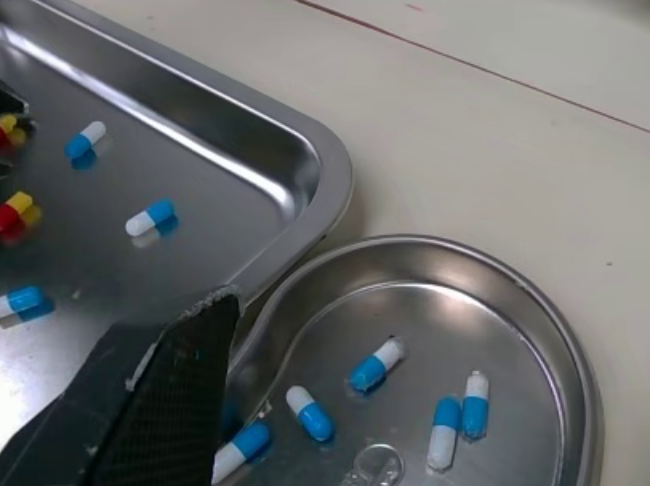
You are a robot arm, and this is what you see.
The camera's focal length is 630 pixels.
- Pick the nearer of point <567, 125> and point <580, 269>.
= point <580, 269>
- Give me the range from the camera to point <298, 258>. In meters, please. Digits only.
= 0.216
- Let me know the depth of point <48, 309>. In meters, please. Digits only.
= 0.239
